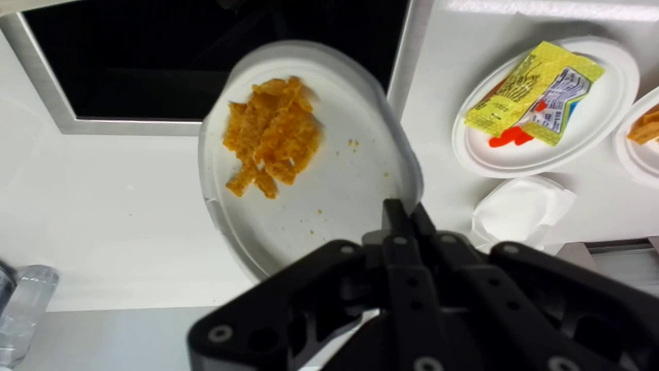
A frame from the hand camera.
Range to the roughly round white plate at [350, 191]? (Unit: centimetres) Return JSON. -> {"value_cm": 18}
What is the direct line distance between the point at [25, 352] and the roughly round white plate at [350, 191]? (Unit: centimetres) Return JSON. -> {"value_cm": 50}
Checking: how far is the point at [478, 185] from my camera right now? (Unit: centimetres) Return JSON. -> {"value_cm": 41}
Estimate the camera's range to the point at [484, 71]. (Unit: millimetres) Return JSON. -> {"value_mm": 305}
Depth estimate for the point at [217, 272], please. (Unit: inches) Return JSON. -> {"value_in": 20}
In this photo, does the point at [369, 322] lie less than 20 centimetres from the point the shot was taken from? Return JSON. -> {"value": true}
